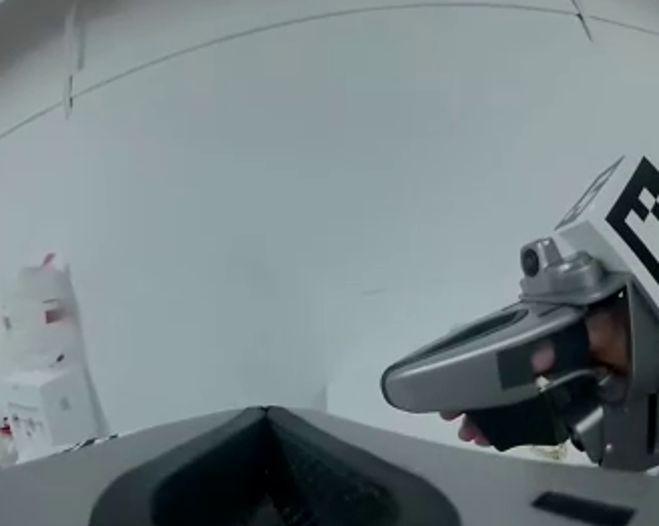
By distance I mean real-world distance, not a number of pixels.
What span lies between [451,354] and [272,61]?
1.24m

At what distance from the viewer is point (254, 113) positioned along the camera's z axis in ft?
3.41

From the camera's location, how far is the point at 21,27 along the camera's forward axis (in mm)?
991

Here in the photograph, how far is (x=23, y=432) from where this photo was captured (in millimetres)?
771

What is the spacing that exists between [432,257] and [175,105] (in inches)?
45.09

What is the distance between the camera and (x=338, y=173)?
1.05 metres

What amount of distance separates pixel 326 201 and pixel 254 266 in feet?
1.13

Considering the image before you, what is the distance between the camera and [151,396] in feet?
3.51

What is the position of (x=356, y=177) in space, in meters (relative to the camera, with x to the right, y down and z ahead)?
(0.099, -0.297, 1.051)

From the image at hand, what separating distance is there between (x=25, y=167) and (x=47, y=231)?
41.3cm

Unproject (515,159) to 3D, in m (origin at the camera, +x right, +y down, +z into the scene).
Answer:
(0.698, -0.374, 1.052)

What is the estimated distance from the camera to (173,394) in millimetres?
1072

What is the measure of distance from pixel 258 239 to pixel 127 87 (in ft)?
3.04

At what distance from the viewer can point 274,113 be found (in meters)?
1.04

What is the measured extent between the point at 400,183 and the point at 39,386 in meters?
1.56

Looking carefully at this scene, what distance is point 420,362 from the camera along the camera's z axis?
16.1 cm

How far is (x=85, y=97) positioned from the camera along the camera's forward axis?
102.3cm

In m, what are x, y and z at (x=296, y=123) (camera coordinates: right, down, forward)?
(-0.107, -0.509, 1.043)
